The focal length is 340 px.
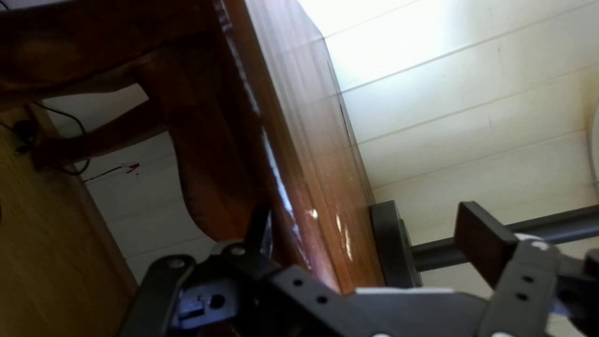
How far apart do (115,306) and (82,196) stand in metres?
0.191

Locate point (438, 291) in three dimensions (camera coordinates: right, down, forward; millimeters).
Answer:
(39, 34, 98)

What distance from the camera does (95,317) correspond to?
20.79 inches

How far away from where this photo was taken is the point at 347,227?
0.224m

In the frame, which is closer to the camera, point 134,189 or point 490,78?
point 490,78

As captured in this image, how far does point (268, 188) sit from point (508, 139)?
44.6 centimetres

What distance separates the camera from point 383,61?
1.525 ft

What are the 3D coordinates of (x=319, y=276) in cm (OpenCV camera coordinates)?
(0.8, 4.5, 14.5)

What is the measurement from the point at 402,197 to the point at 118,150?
465 mm

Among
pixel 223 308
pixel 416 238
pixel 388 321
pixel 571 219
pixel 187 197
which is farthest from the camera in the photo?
pixel 416 238

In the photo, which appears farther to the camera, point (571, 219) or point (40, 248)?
point (40, 248)

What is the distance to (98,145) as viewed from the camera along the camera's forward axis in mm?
510

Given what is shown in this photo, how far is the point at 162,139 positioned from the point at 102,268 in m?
0.235

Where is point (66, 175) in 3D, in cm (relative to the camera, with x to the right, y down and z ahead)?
(-38.0, 0.7, 55.6)

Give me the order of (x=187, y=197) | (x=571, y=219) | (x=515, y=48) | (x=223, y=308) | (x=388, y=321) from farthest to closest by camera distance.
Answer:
(x=515, y=48), (x=571, y=219), (x=187, y=197), (x=223, y=308), (x=388, y=321)

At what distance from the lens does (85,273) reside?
53.4 centimetres

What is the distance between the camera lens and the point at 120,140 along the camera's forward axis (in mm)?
500

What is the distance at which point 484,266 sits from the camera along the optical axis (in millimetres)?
136

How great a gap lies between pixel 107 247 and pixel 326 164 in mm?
531

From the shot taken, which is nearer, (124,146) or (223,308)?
(223,308)

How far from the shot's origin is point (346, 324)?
74mm

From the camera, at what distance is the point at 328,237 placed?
0.520 ft

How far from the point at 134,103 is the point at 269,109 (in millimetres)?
476
